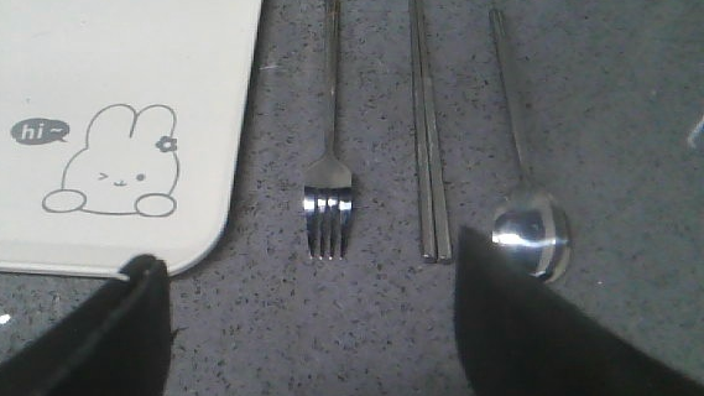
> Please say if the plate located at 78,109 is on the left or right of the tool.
Left.
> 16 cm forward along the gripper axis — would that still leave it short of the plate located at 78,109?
Yes.
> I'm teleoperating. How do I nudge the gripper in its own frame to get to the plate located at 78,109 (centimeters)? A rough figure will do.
13 cm to the left, then 4 cm down, then 23 cm forward.
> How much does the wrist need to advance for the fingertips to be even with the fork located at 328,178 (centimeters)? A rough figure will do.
About 19 cm.
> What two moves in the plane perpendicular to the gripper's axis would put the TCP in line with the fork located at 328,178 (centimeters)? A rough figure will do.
1 cm to the right, then 7 cm down.
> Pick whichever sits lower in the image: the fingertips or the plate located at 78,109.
The fingertips.
